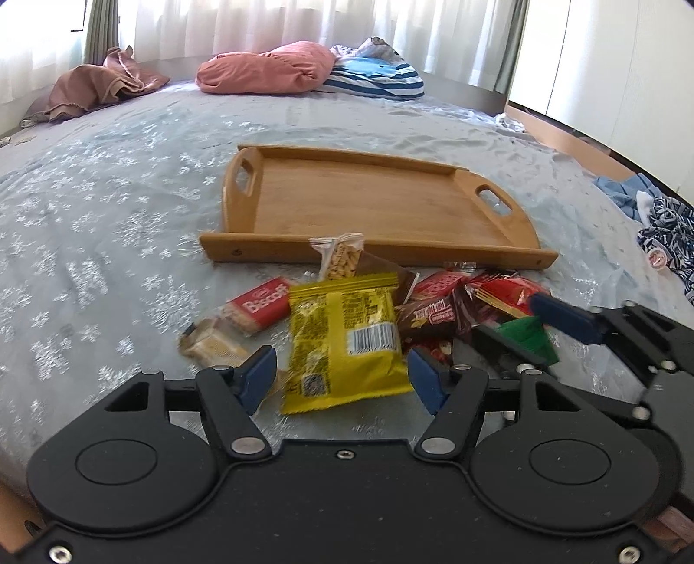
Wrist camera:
How much distance separates the camera from the yellow snack packet? Round it.
7in
Identify the one closer to the camera: the wooden tray or the pink pillow.
the wooden tray
